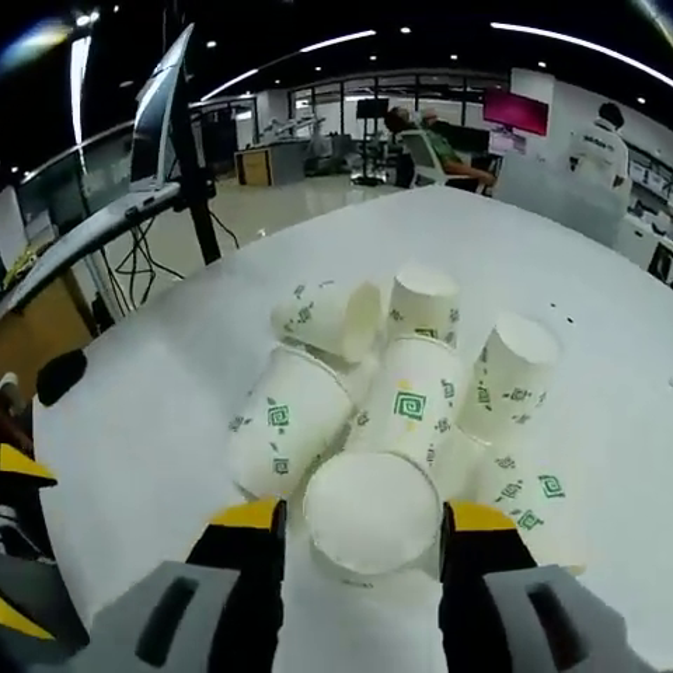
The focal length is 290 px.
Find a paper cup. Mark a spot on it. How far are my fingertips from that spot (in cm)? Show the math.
Where the fingertips would meet: pixel (385, 478), depth ≈ 12.8 cm
Paper cup: pixel (328, 316), depth ≈ 22.9 cm
Forward = object depth - fingertip depth = 22.9 - 12.8 = 10.1 cm
Right of the fingertips ≈ -3.7 cm
Down from the fingertips ≈ -8.9 cm
Distance = √(forward² + right² + down²) = √(10.1² + (-3.7)² + (-8.9)²) = 14.0 cm
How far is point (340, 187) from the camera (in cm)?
358.3
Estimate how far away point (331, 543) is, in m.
0.090
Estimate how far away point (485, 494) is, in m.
0.140
